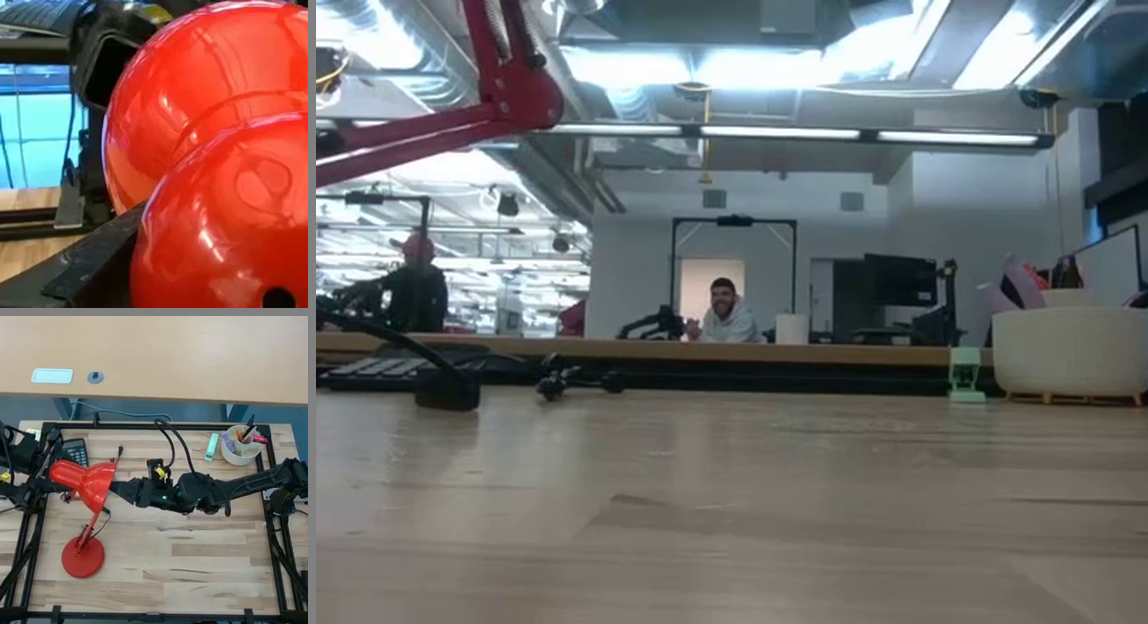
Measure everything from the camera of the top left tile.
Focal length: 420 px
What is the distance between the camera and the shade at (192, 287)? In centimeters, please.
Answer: 6.6 centimeters
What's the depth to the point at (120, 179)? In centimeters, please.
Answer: 12.6 centimeters
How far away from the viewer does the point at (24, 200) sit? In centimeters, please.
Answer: 92.1 centimeters
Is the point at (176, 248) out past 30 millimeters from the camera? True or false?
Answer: true
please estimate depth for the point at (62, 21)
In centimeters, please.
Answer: 111.3 centimeters
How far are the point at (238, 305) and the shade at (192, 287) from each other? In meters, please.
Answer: 0.008 meters
